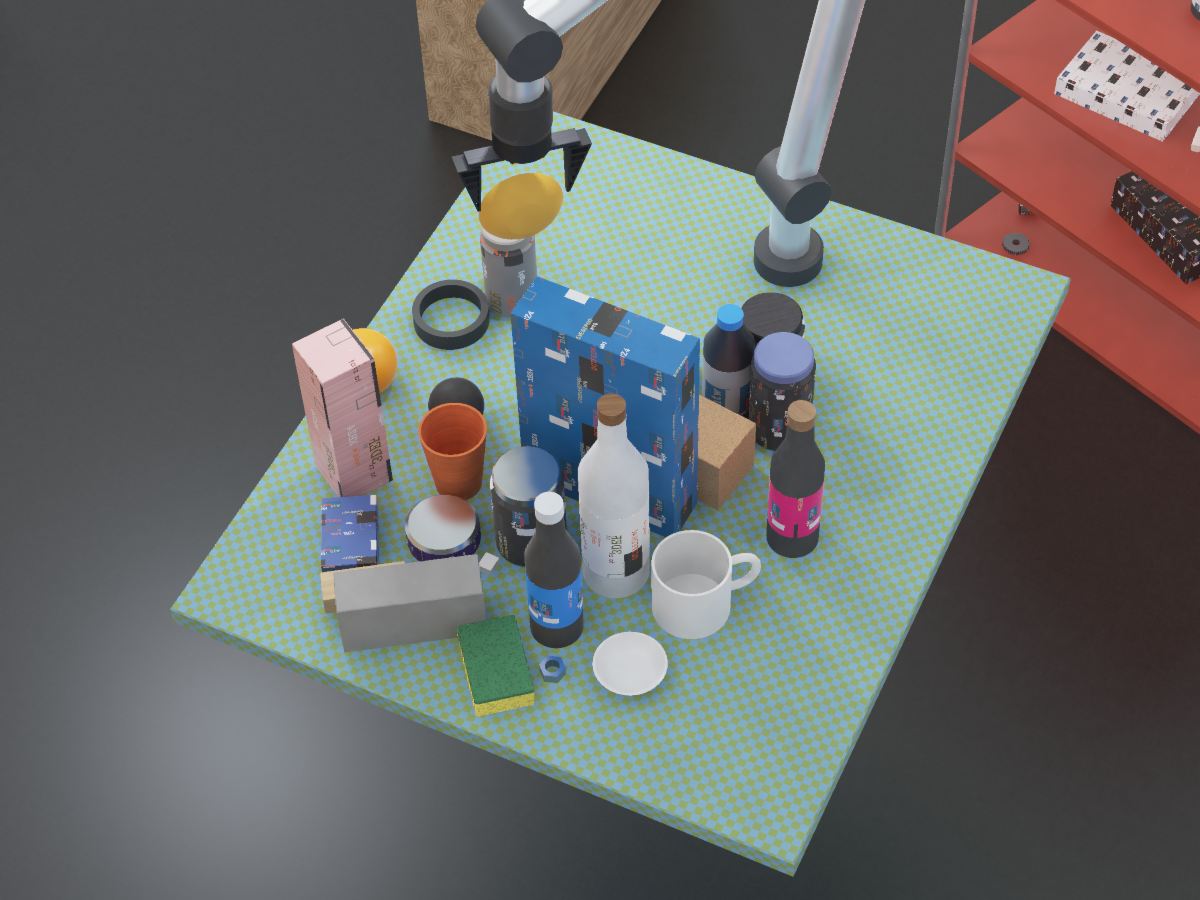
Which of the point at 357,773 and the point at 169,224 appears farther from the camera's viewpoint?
the point at 169,224

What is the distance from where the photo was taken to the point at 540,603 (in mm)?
2529

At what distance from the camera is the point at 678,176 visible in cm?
303.1

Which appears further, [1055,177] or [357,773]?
[1055,177]

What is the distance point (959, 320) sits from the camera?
287.1 centimetres

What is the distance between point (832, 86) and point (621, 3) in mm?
1637

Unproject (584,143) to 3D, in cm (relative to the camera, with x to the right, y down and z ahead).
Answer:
(-1.7, -33.5, 255.1)

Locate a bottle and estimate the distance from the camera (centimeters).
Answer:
(553, 577), 248.3 centimeters

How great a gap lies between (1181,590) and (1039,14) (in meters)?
0.947

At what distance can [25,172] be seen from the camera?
166.13 inches

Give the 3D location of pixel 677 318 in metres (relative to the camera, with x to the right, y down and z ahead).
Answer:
(0.096, -0.162, 2.883)

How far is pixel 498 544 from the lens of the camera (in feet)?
8.709

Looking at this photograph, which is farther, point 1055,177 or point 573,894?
point 1055,177

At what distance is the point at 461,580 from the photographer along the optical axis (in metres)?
2.553

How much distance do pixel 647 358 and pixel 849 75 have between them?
6.572 ft

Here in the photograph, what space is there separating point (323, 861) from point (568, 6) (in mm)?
1472

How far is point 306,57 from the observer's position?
14.395 ft

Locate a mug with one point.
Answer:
(695, 583)

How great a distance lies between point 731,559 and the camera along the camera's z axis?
2.558 meters
